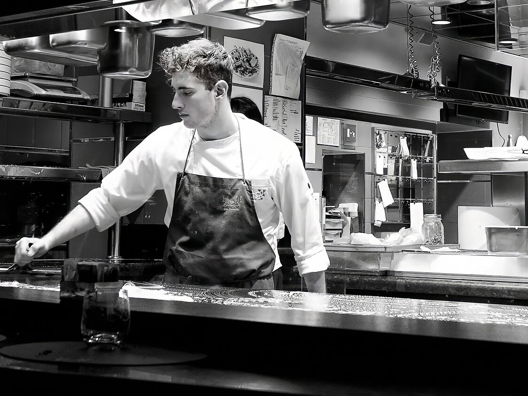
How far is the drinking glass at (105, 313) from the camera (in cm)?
189.6
